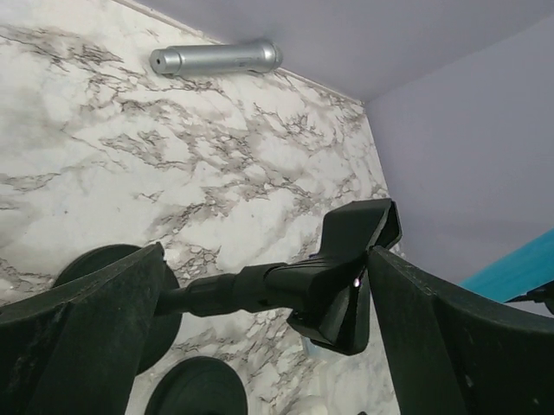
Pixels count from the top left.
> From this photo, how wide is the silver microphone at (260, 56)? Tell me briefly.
Close to 1.3 inches.
